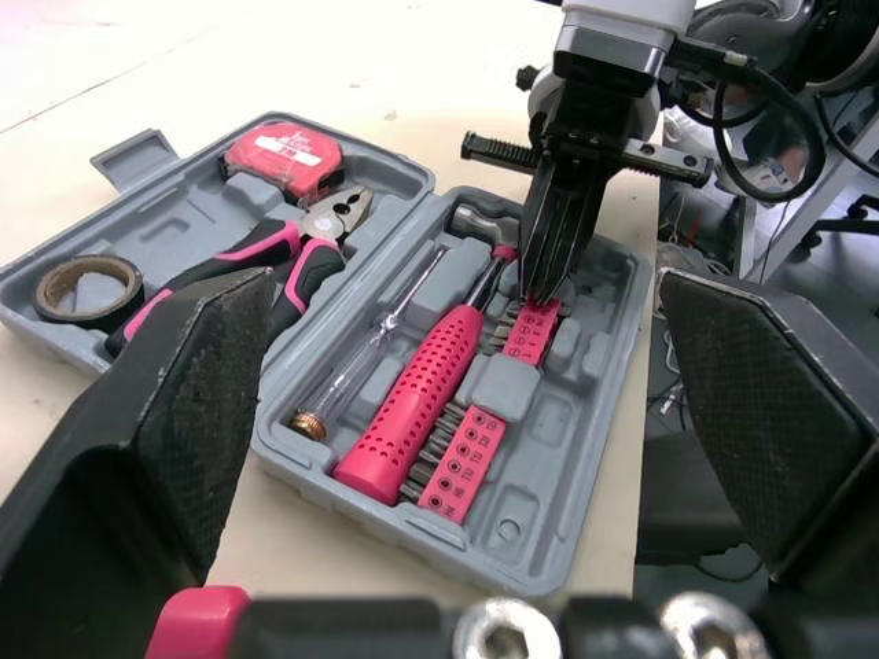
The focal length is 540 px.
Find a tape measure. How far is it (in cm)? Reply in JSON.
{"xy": [289, 148], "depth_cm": 32.5}
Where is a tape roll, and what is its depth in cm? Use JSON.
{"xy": [85, 287], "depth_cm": 23.7}
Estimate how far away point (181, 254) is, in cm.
26.2
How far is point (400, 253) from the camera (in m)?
0.281
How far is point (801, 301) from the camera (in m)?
0.073
